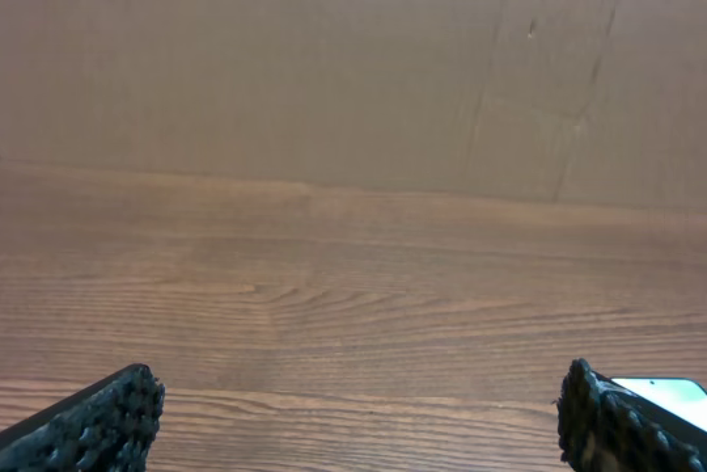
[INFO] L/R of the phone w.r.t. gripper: right
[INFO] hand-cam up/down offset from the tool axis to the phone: down by 17.1 cm
